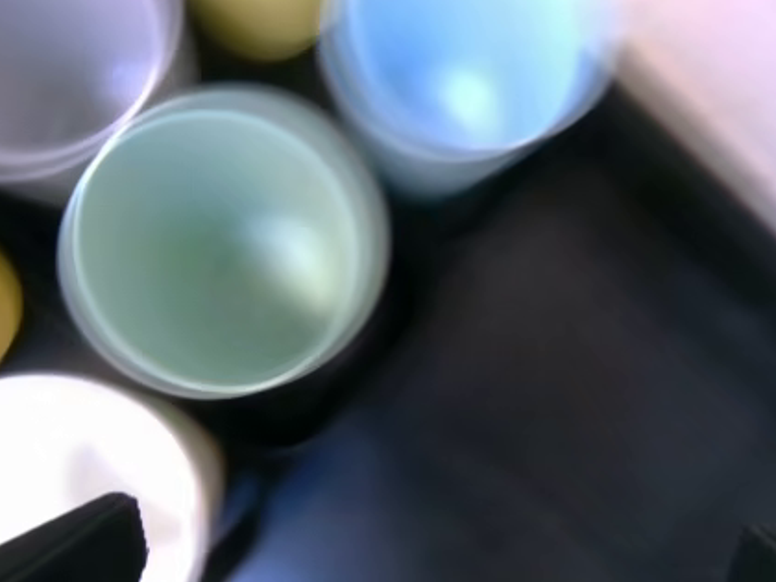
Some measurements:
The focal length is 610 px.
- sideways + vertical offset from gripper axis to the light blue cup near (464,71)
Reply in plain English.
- The in-plane displacement from the gripper axis to the light blue cup near (464,71) amounts to 0.2in right and 2.4in up.
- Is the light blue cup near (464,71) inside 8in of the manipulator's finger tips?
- Yes
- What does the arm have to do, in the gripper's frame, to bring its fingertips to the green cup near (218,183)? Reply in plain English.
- The end effector reaches the green cup near (218,183) with its fingertips after moving 2.4in left, 1.3in up and 3.8in forward.
